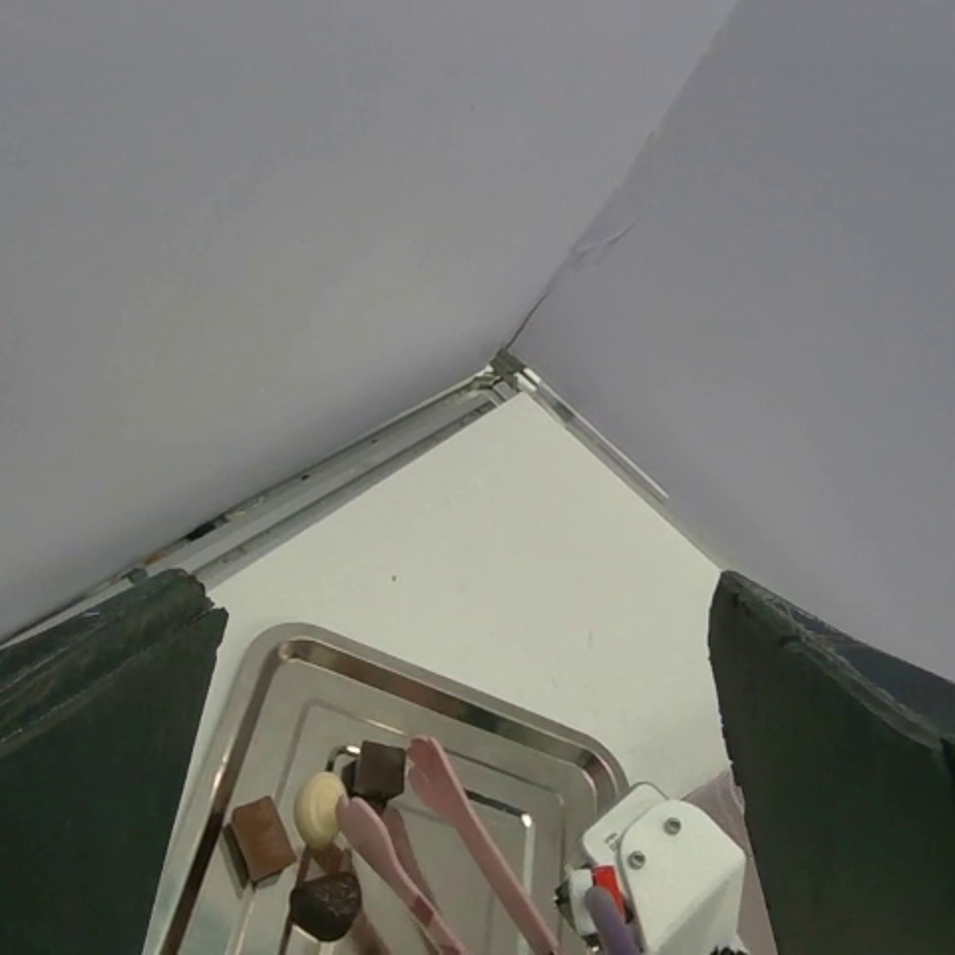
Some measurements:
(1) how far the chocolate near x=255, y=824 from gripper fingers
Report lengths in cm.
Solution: 32.6 cm
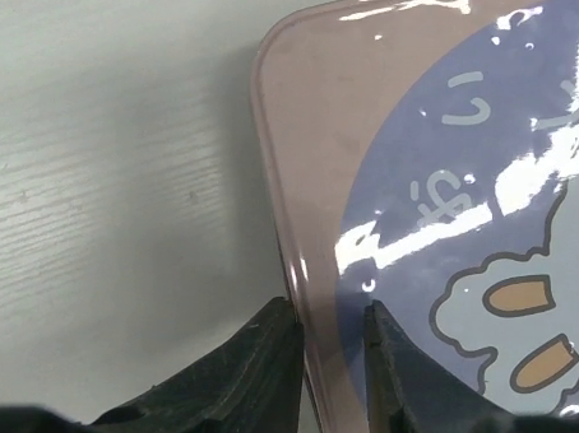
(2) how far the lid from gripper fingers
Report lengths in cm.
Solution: 8.3 cm
